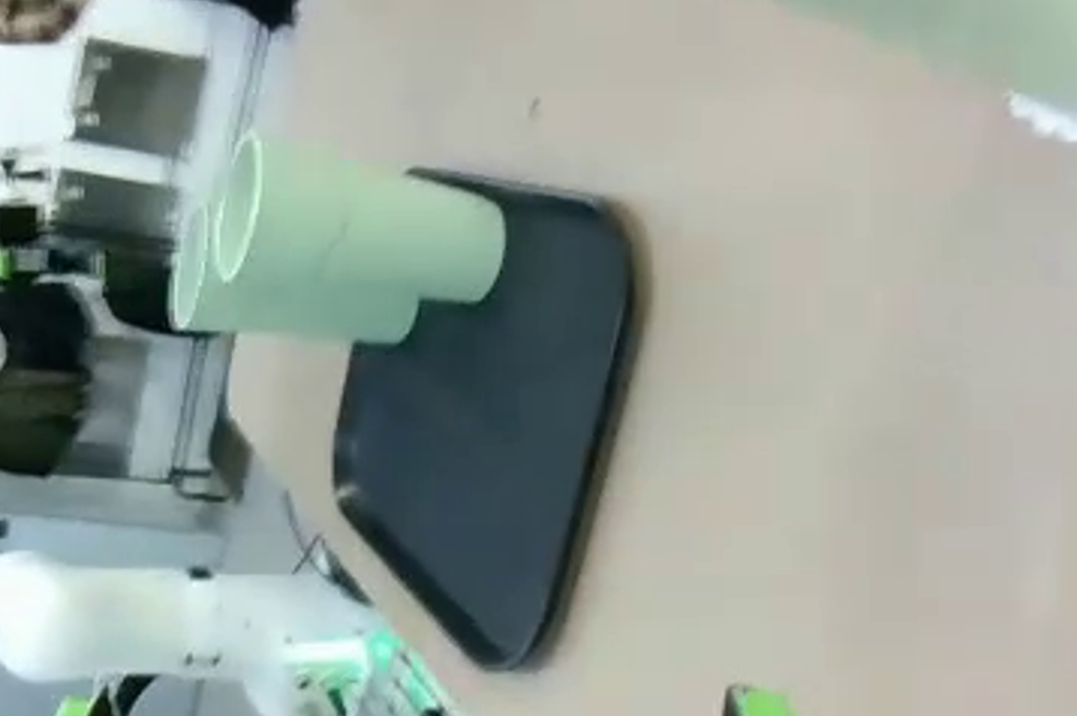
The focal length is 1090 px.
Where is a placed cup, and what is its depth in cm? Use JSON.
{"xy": [305, 215], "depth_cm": 58.2}
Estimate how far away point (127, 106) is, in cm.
424.1
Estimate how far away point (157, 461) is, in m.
4.822
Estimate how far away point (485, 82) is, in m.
0.697
